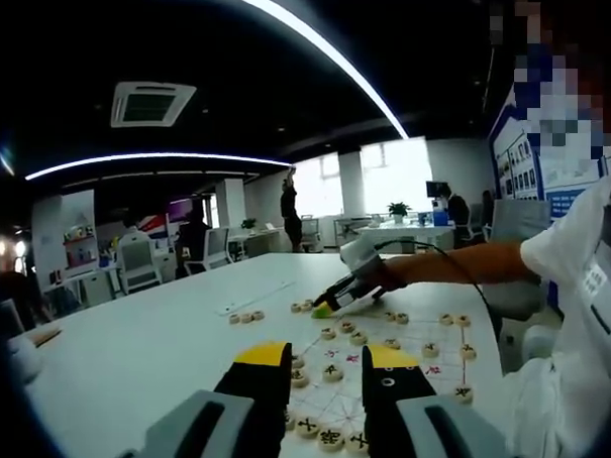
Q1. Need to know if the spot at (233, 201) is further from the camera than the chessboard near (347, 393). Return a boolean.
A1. True

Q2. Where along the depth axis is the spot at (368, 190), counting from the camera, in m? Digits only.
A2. 4.797

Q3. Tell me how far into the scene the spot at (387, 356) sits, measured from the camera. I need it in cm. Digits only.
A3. 8.0

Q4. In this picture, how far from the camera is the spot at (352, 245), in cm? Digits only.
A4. 41.7

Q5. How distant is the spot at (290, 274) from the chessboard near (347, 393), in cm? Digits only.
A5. 62.1

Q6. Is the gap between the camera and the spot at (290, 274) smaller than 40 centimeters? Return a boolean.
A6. False

